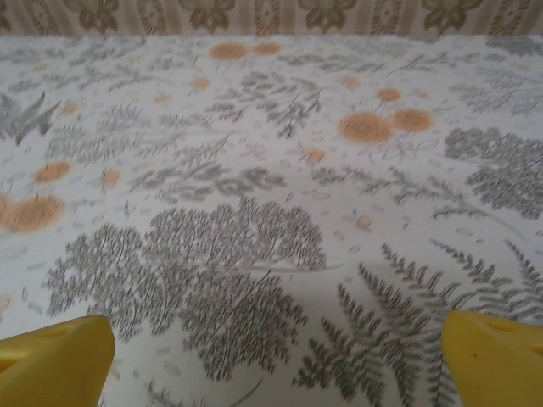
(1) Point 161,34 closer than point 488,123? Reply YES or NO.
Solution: NO
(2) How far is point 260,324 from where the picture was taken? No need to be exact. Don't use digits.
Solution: one hundred sixty-four millimetres
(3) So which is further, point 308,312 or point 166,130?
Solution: point 166,130
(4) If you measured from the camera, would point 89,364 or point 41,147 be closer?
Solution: point 89,364
